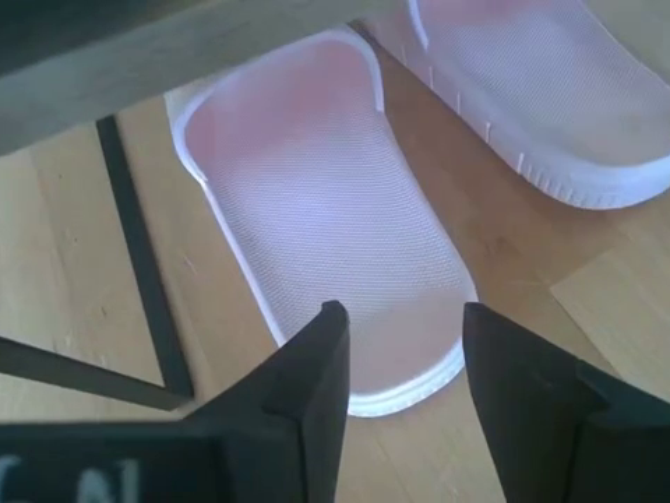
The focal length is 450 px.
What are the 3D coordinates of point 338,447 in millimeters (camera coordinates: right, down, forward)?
(1, 34, 80)

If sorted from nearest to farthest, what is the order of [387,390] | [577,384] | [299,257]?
[577,384]
[387,390]
[299,257]

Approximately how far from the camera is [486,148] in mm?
231

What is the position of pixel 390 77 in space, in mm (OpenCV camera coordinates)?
(33, -102, 265)

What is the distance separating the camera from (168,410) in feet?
0.61

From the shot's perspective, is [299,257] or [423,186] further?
[423,186]

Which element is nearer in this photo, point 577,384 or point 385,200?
point 577,384

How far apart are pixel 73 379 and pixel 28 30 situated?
0.09 metres

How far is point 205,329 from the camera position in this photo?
0.21 metres

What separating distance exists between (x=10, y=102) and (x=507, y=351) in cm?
9.0

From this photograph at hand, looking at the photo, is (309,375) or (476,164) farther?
(476,164)

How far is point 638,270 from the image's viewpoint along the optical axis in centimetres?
18.8

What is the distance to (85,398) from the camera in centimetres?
20.0

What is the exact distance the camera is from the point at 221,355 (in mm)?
199

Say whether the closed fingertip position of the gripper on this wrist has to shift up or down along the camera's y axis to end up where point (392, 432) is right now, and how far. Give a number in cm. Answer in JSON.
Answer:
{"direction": "down", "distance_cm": 5.2}

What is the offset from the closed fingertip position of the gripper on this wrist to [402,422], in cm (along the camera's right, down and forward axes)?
(0.7, 4.8, 6.7)

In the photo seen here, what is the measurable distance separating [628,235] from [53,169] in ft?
0.99

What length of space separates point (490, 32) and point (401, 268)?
0.15m

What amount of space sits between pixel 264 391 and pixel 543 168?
17.1 centimetres

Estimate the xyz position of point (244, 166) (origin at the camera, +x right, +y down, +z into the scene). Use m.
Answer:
(-0.040, -0.038, 0.210)

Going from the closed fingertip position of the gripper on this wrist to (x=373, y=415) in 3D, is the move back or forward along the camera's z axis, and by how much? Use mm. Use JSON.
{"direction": "forward", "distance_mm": 65}

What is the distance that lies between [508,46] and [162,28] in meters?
0.21

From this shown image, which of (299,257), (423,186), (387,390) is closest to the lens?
(387,390)

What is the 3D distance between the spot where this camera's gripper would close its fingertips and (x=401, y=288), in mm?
68

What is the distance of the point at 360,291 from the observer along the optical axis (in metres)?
0.18

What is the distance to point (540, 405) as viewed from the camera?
69 mm

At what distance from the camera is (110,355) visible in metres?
0.21
